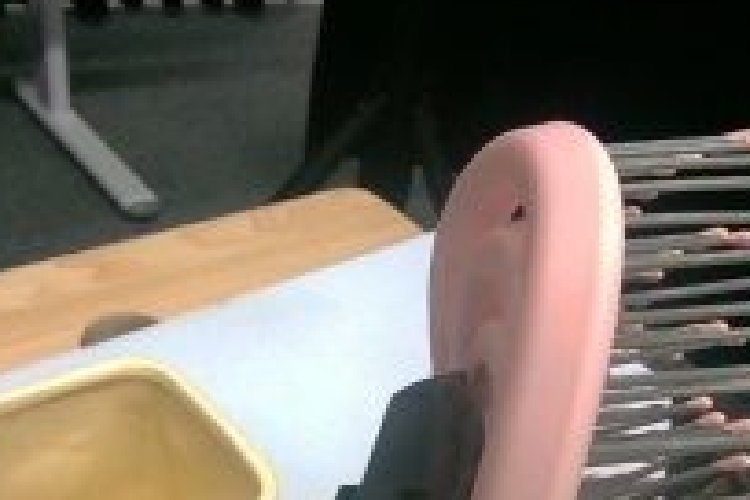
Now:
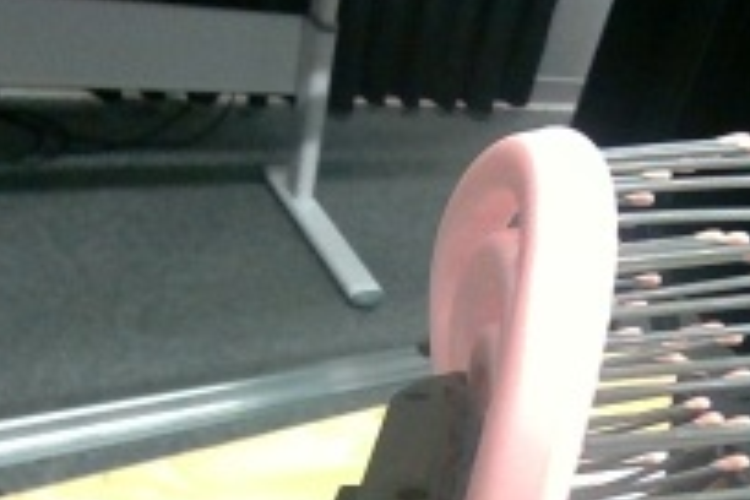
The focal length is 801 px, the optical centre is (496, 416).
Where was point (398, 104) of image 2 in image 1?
[159, 5]
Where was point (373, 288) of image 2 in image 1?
[148, 198]
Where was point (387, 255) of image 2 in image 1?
[162, 163]
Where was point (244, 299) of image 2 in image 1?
[6, 222]
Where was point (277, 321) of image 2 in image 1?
[47, 241]
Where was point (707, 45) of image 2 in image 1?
out of view
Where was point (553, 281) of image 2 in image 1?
moved
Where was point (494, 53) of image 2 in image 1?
out of view
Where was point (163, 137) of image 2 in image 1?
out of view
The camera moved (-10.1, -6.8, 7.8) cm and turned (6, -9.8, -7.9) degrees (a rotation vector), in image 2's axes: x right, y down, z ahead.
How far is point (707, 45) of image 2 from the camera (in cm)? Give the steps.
In image 1: out of view, so can't triangulate
Estimated depth: about 113.5 cm
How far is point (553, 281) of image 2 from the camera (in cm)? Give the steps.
In image 1: it moved, so can't triangulate
Estimated depth: about 6.5 cm
